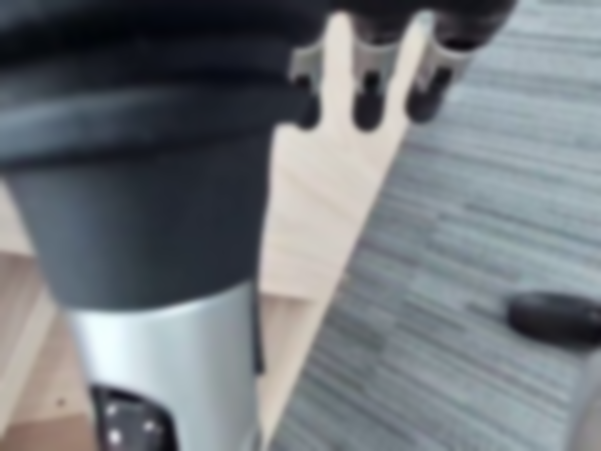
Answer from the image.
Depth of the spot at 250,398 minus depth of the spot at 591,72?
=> About -20.0 inches.
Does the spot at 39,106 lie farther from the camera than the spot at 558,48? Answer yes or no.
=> No.
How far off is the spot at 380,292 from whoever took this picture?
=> About 26.1 inches.
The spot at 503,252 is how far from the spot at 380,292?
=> About 7.9 inches.
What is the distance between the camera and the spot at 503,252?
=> About 23.1 inches.
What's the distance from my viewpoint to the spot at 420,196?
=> About 26.4 inches.
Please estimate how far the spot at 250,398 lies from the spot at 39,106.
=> About 2.3 inches.
